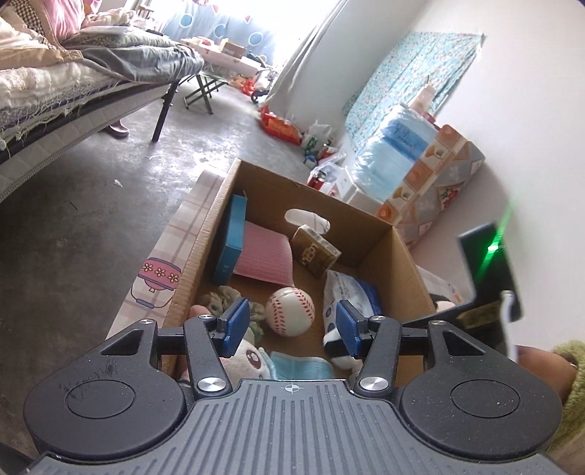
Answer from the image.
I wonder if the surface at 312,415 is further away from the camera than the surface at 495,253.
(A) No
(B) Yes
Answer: (A)
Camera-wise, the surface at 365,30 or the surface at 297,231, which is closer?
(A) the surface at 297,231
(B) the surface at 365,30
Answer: (A)
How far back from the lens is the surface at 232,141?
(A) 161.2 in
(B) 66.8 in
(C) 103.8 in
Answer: (B)
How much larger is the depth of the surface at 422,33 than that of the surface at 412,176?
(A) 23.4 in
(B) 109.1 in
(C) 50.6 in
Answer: (A)
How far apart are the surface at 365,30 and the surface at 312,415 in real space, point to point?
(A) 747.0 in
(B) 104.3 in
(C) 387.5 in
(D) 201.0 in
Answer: (B)
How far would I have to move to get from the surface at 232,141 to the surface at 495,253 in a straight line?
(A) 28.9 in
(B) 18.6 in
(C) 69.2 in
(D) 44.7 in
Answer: (C)
